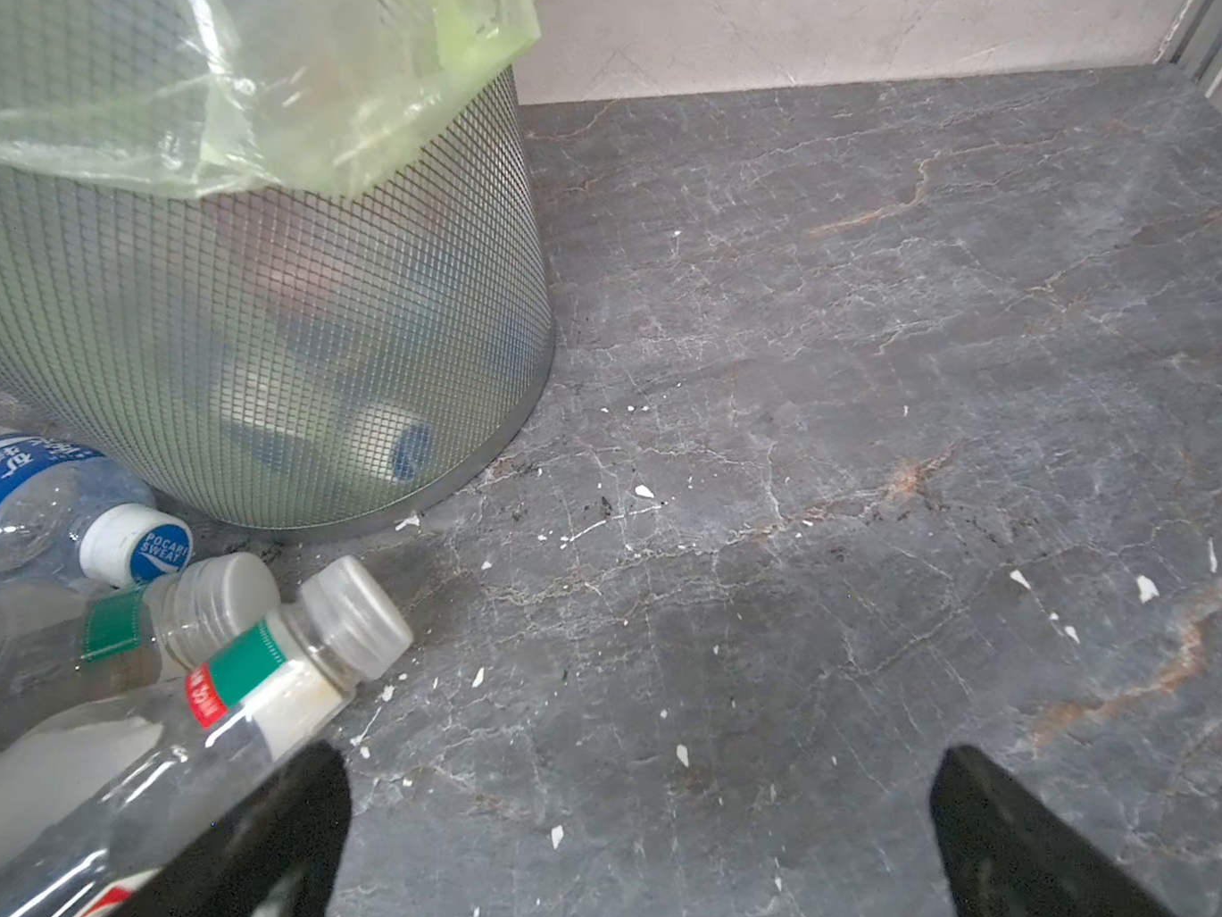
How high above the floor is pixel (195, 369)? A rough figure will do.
approx. 111 mm

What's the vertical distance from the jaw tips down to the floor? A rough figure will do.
approx. 139 mm

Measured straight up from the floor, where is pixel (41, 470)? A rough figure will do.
approx. 60 mm

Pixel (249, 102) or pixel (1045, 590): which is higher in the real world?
pixel (249, 102)

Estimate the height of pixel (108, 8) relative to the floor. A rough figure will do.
approx. 203 mm

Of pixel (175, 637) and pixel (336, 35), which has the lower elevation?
pixel (175, 637)

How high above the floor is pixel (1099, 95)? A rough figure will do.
approx. 0 mm

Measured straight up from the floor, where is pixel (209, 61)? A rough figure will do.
approx. 193 mm

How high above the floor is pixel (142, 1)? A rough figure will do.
approx. 203 mm

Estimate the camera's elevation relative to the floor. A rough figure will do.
approx. 245 mm

